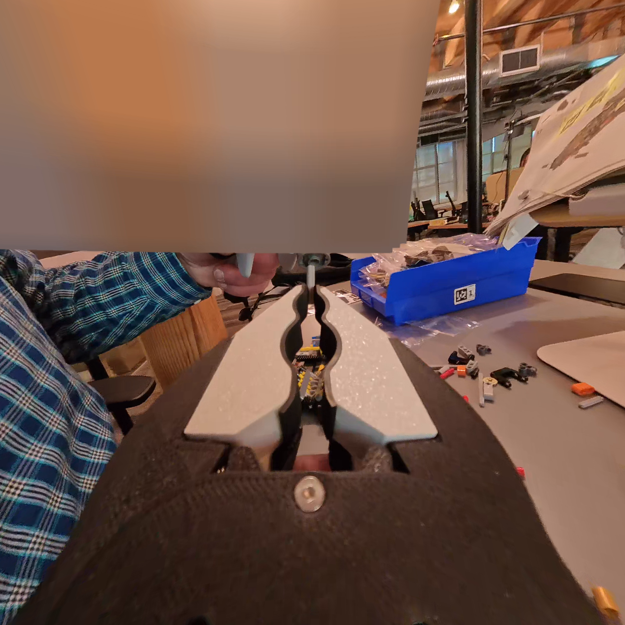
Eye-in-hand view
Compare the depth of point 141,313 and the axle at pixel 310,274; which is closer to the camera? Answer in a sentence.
In the comparison between point 141,313 and the axle at pixel 310,274, the closer to the camera is the axle at pixel 310,274.
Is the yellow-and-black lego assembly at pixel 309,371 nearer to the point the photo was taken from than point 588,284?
Yes.
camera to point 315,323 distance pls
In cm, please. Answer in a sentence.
The z-distance from the camera to point 315,323 is 57.1 cm.
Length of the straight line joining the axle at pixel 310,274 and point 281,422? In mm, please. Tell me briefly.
Straight-line distance, the axle at pixel 310,274 to point 281,422: 98 mm.
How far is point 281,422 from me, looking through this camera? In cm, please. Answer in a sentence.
Point 281,422 sits 6.9 cm from the camera.
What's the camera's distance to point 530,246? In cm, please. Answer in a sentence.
The distance from the camera to point 530,246 is 45.2 cm.
